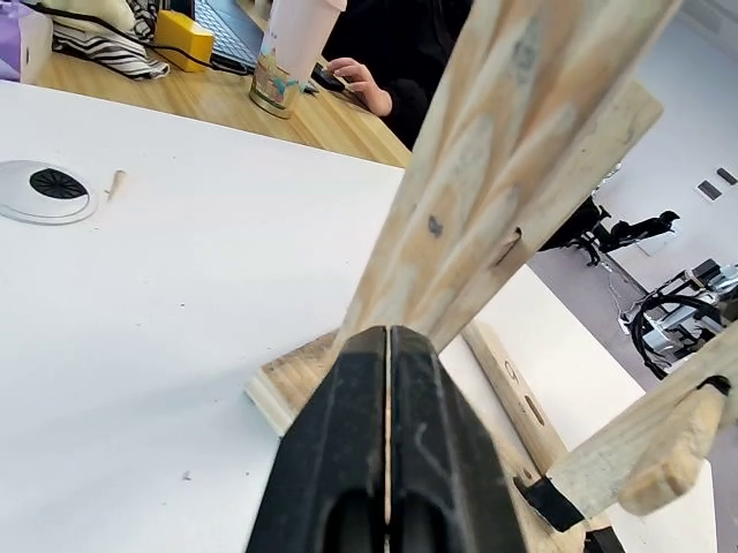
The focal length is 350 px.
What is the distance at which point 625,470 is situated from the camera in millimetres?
209

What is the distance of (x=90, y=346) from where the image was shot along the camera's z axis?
0.186m

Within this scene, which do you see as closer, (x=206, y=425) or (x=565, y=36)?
(x=565, y=36)

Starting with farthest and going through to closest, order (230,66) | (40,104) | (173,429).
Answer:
(230,66)
(40,104)
(173,429)

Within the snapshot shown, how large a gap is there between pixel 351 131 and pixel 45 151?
0.500 m

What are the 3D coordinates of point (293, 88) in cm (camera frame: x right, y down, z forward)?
(-12.1, -30.6, 49.9)

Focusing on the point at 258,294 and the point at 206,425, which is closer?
the point at 206,425

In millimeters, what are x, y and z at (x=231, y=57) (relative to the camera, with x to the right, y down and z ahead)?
(-225, -376, 534)

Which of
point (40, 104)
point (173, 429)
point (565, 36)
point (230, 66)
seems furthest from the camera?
point (230, 66)

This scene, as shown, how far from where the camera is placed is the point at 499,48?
0.095m

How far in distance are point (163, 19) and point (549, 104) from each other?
21.59 inches

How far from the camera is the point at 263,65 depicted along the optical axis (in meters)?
0.477

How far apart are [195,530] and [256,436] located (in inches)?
2.04

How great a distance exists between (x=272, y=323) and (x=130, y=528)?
140 millimetres

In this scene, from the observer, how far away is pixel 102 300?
0.204 metres

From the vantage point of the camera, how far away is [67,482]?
0.488 feet

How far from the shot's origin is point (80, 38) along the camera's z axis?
349 millimetres

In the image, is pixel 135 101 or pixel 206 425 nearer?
pixel 206 425

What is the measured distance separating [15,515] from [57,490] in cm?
1.5

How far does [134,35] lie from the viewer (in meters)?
0.400

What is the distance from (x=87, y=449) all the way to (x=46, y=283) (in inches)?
3.89

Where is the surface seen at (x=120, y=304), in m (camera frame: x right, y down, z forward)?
(-0.154, 0.001, 0.209)

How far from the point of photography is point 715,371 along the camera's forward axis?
184 mm
